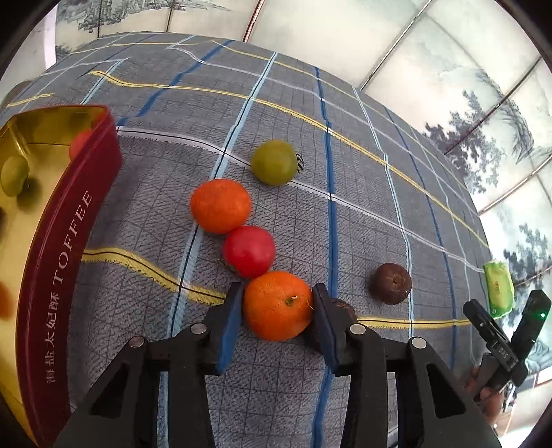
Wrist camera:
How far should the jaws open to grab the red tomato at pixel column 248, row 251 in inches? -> 1.2 in
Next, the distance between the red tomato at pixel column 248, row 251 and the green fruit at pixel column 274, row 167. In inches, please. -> 2.7 in
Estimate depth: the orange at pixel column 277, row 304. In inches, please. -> 4.0 in
